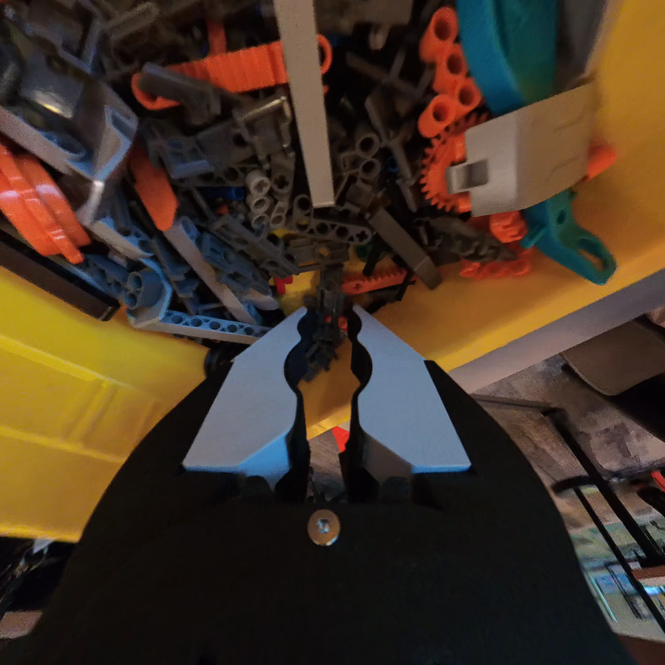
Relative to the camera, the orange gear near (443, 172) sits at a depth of 3.6 inches.
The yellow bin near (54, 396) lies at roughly 4.0 inches from the camera.
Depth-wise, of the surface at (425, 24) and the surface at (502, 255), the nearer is the surface at (425, 24).
